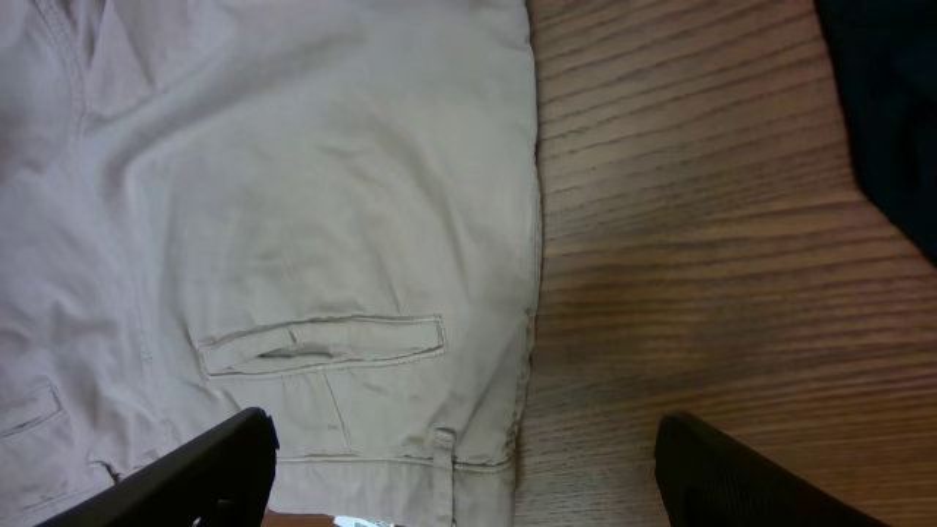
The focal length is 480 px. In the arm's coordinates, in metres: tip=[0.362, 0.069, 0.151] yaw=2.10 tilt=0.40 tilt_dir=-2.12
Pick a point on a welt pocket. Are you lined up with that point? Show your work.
Welt pocket: pixel (349, 341)
Spot straight below the gripper: (525, 305)
Error right in the image ≈ -0.102 m
Error up in the image ≈ -0.026 m
Image right, in the arm's axes = (cos(yaw), sin(yaw)) = (cos(2.10), sin(2.10)) = (-0.505, 0.863)
Image up, in the arm's axes = (-sin(yaw), cos(yaw)) = (-0.863, -0.505)
Move = error right × image right + error up × image up = -0.102 × (-0.505, 0.863) + (-0.026) × (-0.863, -0.505) = (0.074, -0.075) m
Target = tip + move = (0.362, 0.069) + (0.074, -0.075) = (0.436, -0.006) m
Distance to move = √(0.074² + (-0.075)²) = 0.105 m
Lined up (within 0.02 m)? 0.105 ≥ 0.02, so no
